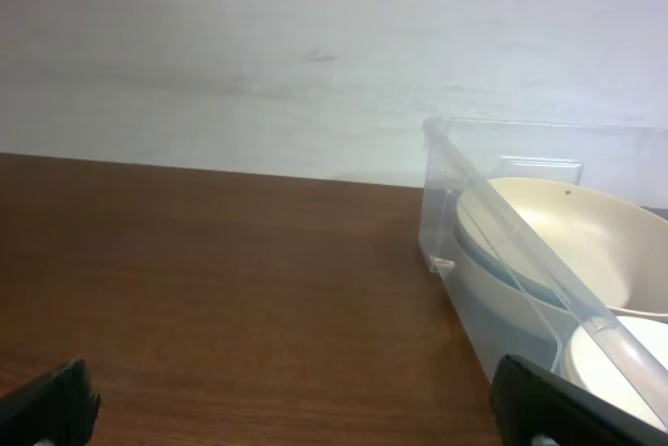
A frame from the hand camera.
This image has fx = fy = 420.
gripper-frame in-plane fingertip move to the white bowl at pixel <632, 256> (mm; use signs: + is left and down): [-320, 122]
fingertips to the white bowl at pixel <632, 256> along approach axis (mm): 274
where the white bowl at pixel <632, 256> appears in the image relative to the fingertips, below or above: above
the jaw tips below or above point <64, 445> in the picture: above
